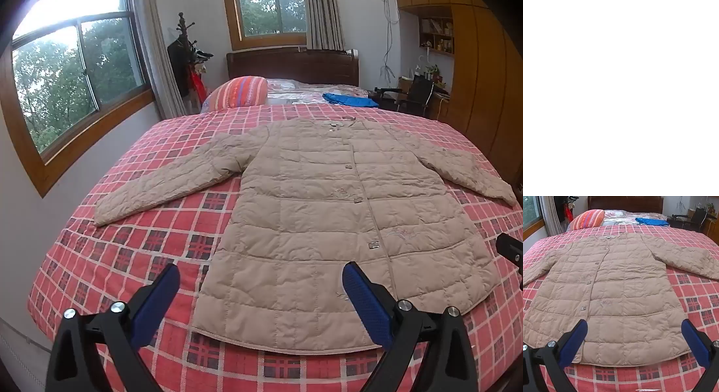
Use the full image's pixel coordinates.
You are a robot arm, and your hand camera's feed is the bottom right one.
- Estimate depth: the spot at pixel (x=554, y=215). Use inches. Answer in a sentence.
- From the viewpoint of this photo, the spot at pixel (x=554, y=215) is 56.7 in away.
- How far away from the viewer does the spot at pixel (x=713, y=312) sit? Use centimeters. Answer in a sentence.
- The depth of the spot at pixel (x=713, y=312) is 24.7 cm.
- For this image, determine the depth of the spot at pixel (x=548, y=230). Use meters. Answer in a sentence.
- The depth of the spot at pixel (x=548, y=230) is 1.504 m.
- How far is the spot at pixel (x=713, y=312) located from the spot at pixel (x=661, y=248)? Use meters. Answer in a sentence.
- From the spot at pixel (x=713, y=312) to the spot at pixel (x=661, y=248) it is 0.339 m.
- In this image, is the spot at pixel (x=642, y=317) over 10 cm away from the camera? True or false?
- True
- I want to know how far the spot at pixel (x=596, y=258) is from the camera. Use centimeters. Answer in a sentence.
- The spot at pixel (x=596, y=258) sits 43.9 cm from the camera.
